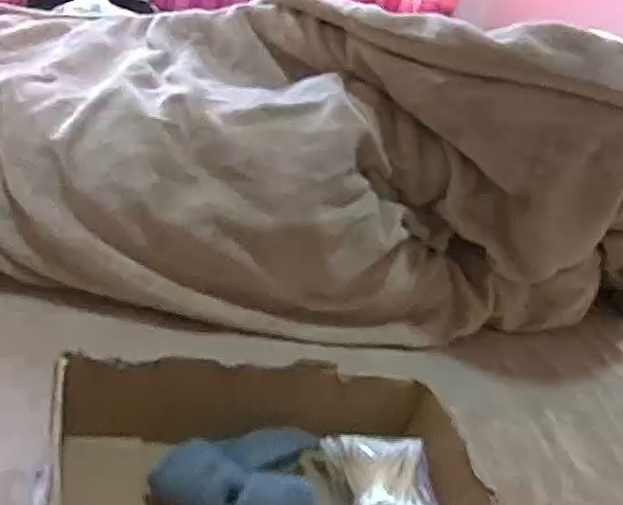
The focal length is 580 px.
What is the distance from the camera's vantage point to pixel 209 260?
486 millimetres

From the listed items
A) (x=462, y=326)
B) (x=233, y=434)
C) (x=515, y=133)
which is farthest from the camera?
(x=462, y=326)

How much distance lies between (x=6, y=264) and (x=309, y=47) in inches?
15.35

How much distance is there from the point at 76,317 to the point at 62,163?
134 mm

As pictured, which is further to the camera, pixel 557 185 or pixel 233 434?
pixel 557 185

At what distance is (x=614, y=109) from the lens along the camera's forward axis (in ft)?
1.50

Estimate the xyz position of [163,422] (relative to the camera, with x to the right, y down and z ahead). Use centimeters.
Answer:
(-9.4, 10.7, 34.7)

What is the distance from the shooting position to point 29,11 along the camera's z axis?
74.3 cm

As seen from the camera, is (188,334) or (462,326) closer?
(188,334)

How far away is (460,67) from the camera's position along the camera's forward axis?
0.49 metres

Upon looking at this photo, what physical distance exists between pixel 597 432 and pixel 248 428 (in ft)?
1.31

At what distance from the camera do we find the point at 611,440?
1.775 ft

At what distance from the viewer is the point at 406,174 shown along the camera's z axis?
572 mm

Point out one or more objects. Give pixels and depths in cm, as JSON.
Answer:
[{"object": "heaped beige duvet", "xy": [176, 168], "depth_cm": 48.1}]

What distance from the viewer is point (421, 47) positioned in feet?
1.66

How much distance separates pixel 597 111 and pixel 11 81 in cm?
52.8

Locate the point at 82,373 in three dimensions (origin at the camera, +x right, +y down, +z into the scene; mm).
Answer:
(-134, 68, 316)

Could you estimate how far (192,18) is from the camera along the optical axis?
695mm
